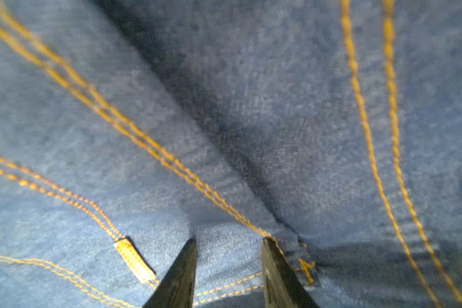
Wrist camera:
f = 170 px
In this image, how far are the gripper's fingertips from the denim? Close to 8.2 cm.
